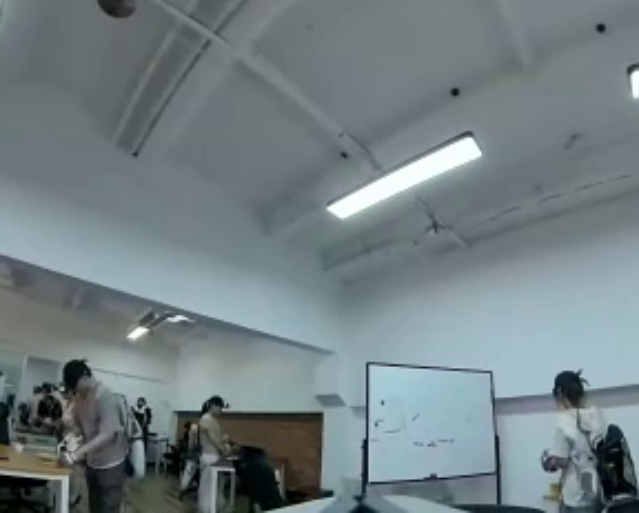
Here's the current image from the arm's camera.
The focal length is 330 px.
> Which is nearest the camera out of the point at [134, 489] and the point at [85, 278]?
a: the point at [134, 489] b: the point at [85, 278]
b
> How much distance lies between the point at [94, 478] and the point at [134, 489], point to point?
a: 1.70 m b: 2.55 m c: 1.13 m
b
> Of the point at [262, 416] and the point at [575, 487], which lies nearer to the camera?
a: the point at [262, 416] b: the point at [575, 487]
b
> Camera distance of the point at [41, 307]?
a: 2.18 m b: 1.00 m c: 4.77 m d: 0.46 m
c
